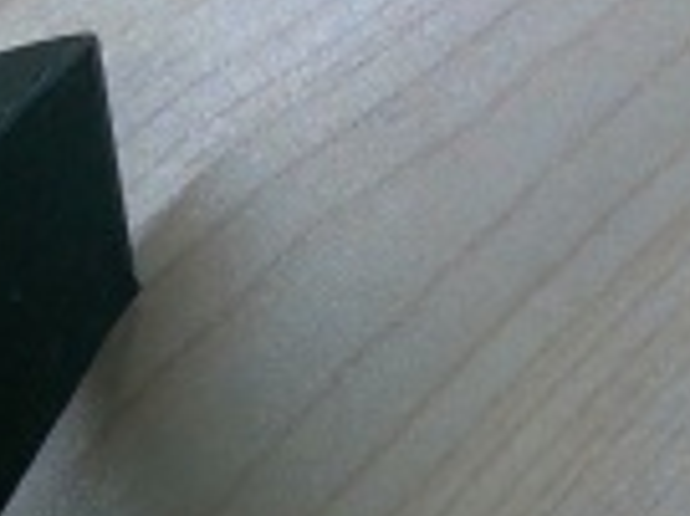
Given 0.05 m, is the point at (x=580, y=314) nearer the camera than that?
No.
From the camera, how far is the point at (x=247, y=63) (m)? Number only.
0.108
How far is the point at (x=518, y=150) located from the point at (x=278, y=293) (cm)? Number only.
2.5
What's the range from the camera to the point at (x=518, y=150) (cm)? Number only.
10.2
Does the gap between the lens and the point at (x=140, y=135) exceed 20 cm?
No.
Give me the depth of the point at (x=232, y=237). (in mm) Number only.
103
